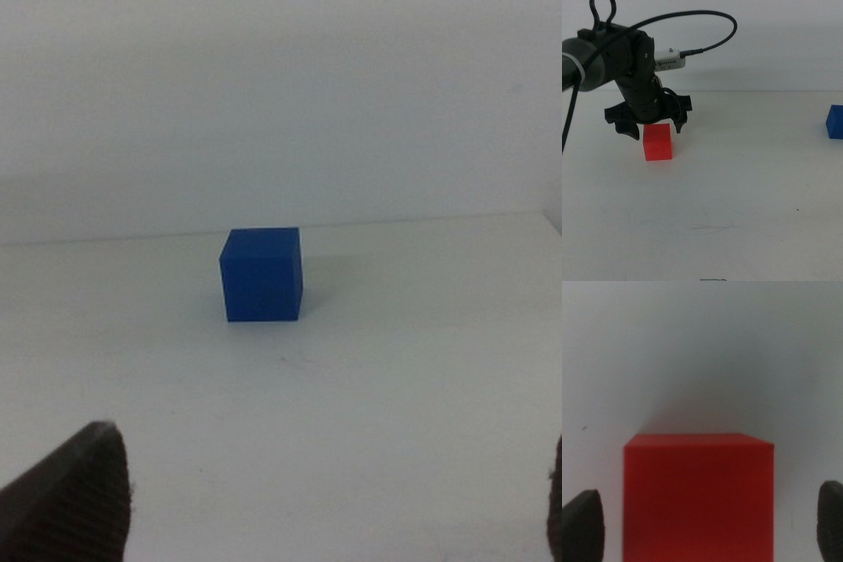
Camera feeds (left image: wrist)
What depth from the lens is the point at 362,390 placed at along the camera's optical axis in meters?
0.41

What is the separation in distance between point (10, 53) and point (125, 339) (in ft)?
0.92

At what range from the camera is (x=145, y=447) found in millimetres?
382

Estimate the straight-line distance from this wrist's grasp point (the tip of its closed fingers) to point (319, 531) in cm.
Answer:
21.3

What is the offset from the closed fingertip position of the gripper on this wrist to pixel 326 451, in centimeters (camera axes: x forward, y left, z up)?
(24.6, -1.4, -5.6)

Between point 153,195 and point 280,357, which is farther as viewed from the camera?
point 153,195

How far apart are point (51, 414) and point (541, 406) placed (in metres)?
0.28

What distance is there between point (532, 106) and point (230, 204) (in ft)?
0.92

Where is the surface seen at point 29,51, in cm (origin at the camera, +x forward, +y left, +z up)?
(59.5, 21.0, 19.0)

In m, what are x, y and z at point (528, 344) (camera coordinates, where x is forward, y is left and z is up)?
(0.443, -0.156, -0.040)

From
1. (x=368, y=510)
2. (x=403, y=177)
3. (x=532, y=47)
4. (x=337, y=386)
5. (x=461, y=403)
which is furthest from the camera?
(x=403, y=177)

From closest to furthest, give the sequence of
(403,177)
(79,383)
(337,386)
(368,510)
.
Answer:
(368,510) → (337,386) → (79,383) → (403,177)

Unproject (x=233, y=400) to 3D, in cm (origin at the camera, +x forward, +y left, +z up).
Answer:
(41.5, 2.8, -7.0)

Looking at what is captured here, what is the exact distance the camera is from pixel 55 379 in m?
0.45

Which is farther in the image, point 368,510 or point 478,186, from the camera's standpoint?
point 478,186

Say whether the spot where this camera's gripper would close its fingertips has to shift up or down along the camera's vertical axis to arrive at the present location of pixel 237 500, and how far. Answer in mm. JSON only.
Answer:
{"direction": "down", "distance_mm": 73}

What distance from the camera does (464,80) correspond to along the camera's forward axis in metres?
0.60

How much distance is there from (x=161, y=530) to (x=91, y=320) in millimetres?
231

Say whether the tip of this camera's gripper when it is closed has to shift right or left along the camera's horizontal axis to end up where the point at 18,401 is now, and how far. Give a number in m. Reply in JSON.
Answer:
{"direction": "left", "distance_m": 0.169}

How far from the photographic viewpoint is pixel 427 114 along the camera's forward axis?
24.03 inches

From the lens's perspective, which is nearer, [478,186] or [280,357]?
[280,357]

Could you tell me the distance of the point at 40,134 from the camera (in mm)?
628

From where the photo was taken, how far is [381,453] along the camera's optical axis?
1.182ft

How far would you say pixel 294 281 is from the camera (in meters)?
0.48

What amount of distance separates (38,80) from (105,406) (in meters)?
0.32

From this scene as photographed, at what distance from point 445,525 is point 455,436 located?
0.06 metres

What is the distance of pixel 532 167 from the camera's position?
62.9 centimetres
